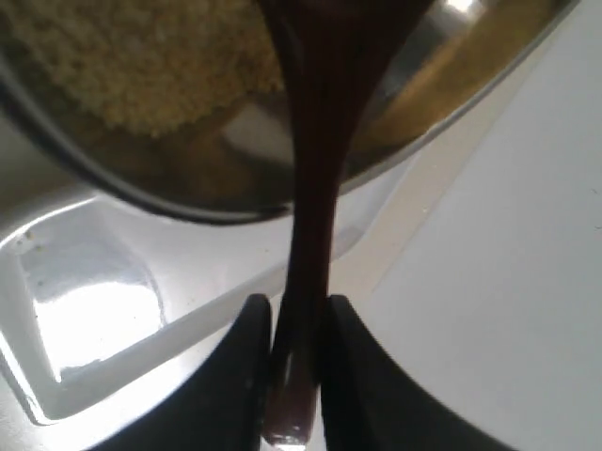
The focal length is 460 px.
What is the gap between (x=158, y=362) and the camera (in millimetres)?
300

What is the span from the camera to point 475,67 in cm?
12.0

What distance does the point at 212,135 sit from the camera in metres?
0.09

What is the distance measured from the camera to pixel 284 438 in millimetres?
99

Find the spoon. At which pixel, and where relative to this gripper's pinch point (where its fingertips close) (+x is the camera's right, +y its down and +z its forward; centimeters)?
(316,142), offset (0.4, -4.4, -3.0)

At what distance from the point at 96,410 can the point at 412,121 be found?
11.71 inches

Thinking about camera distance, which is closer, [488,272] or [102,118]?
[102,118]

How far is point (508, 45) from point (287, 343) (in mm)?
91

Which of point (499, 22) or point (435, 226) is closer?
point (499, 22)

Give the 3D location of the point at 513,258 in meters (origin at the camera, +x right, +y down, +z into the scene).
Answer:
(0.216, 0.054, 0.471)

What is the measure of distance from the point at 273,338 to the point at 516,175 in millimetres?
394

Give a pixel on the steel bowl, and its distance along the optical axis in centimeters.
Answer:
(226, 194), 8.4 centimeters

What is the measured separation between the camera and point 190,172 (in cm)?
8.0

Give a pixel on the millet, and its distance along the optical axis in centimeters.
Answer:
[142, 67], 6.7 centimeters

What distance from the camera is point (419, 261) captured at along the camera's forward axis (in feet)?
1.94

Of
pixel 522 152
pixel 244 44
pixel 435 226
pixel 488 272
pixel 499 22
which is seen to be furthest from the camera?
pixel 435 226

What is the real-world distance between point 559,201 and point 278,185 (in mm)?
388

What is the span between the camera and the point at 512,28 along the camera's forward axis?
11.6 cm

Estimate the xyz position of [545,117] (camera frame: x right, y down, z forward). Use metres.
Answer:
(0.205, -0.073, 0.391)

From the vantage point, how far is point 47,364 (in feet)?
0.72
